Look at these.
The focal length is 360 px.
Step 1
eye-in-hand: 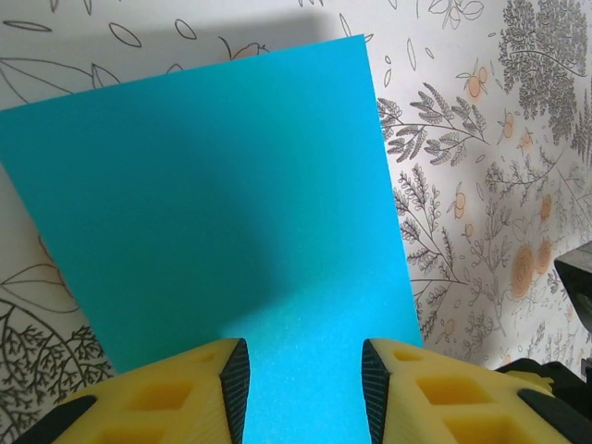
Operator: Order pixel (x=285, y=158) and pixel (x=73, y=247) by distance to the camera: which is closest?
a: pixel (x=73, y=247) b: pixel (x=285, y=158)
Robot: a
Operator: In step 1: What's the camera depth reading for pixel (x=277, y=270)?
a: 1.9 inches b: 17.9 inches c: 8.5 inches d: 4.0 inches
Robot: d
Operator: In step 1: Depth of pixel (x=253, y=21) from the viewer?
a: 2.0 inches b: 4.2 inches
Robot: b
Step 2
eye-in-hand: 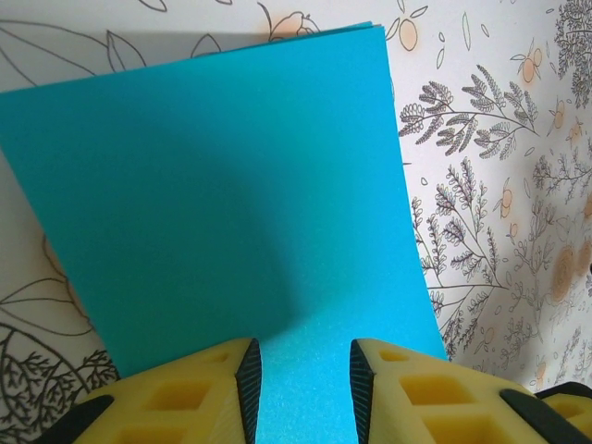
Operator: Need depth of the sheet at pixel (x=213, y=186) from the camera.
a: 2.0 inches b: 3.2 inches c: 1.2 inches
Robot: b
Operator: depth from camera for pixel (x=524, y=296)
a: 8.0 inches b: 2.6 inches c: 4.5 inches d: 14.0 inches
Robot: a
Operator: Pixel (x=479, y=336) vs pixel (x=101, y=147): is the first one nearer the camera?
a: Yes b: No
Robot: b
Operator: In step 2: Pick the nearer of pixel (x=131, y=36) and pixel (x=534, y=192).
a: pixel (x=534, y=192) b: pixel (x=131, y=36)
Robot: b
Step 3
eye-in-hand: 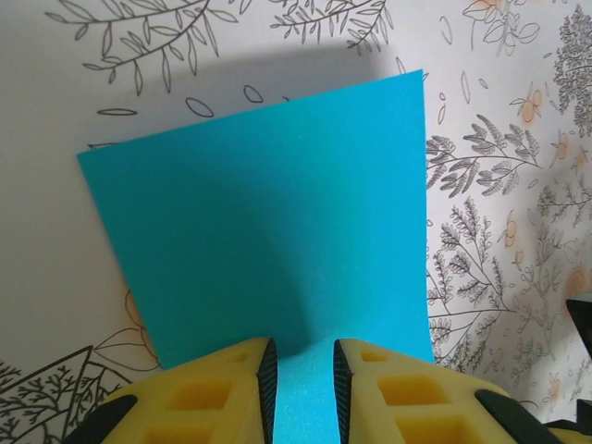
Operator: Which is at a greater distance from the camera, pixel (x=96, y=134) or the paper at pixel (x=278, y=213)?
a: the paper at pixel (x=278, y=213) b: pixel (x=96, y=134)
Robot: a
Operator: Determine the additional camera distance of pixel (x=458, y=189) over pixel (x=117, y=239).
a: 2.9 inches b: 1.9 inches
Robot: a
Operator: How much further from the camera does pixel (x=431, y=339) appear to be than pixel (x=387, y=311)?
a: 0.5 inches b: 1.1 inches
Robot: b
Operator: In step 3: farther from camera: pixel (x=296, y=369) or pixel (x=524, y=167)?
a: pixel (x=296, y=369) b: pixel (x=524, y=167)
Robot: b
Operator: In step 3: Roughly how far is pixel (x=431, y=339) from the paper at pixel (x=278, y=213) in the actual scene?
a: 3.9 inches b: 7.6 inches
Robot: a
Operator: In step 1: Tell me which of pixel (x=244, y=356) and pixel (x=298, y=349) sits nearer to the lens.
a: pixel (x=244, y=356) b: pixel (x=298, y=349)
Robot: a
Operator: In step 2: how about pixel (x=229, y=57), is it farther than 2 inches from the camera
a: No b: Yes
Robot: b
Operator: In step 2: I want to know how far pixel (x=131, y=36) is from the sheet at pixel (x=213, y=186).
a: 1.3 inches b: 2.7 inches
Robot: a
